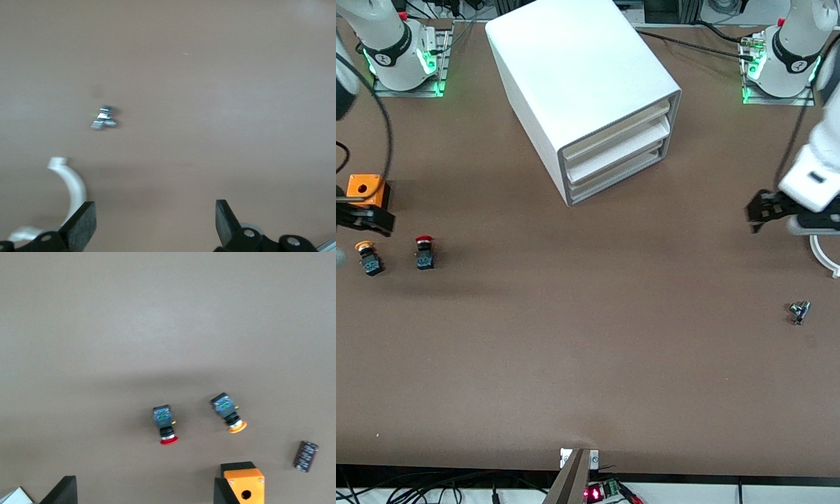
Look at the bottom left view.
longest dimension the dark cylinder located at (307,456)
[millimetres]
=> 67 millimetres
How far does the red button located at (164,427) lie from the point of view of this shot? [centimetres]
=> 47.7 centimetres
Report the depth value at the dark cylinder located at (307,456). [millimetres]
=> 491 millimetres
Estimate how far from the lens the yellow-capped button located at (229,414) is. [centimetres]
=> 46.9 centimetres
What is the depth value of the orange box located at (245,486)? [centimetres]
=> 46.5 centimetres
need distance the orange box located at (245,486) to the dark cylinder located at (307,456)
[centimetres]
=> 15.4 centimetres
